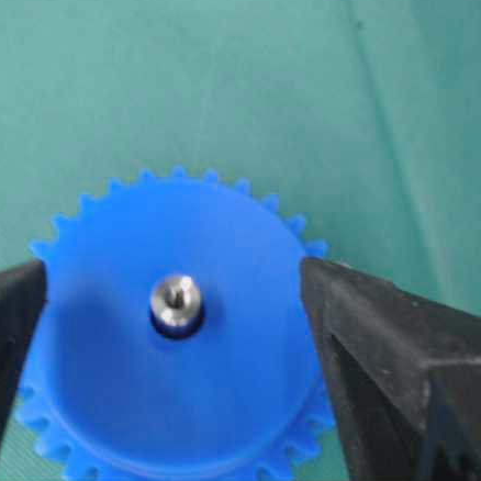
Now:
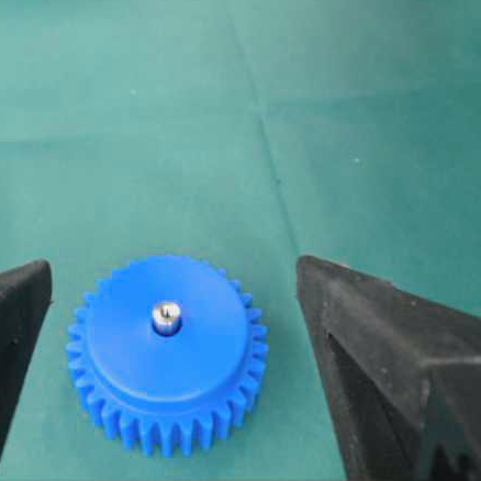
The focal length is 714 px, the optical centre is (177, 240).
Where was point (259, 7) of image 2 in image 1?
out of view
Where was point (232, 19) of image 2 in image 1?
out of view
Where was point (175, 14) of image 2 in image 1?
out of view
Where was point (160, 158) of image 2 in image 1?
out of view
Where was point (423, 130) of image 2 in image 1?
out of view
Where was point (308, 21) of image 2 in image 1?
out of view
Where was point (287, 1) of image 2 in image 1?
out of view
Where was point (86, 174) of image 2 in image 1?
[25, 15]
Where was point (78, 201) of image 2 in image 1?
[12, 67]
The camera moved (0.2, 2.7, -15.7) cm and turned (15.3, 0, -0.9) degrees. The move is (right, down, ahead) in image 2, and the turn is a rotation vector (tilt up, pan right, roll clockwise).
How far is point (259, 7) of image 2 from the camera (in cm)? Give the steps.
In image 1: out of view, so can't triangulate
Depth: about 47.4 cm
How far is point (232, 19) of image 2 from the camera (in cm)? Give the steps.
In image 1: out of view, so can't triangulate
Depth: about 46.8 cm
